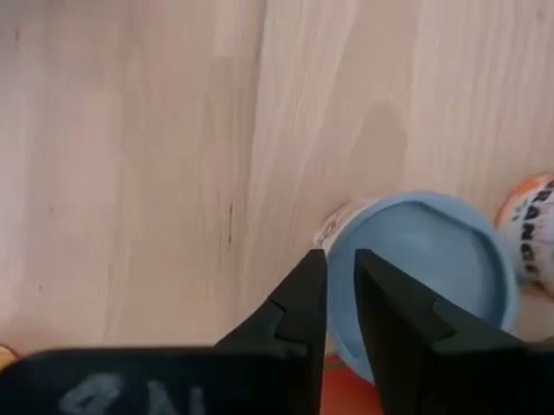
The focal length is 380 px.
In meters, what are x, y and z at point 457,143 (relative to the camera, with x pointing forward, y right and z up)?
(0.174, 0.087, 0.031)

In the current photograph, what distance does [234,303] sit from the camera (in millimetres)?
220

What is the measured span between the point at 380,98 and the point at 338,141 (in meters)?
0.03

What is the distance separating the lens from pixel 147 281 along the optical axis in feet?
0.72

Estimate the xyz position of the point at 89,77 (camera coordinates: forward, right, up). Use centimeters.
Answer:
(21.9, -10.5, 7.3)

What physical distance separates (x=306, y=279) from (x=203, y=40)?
0.591 ft

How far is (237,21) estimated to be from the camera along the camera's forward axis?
21.6 cm

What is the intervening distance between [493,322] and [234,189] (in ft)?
0.48

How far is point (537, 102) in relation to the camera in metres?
0.17

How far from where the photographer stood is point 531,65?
17.3 centimetres

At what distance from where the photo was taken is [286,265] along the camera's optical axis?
0.575ft

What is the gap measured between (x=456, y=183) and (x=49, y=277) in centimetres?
22.6

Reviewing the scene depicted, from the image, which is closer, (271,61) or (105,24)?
(271,61)

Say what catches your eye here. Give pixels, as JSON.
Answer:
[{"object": "small blue-grey-topped can", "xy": [433, 277]}]

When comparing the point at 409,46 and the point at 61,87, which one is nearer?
the point at 409,46

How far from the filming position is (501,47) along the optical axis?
0.565 feet

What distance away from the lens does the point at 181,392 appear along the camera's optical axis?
0.04m

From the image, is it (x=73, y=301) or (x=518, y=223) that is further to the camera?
(x=73, y=301)
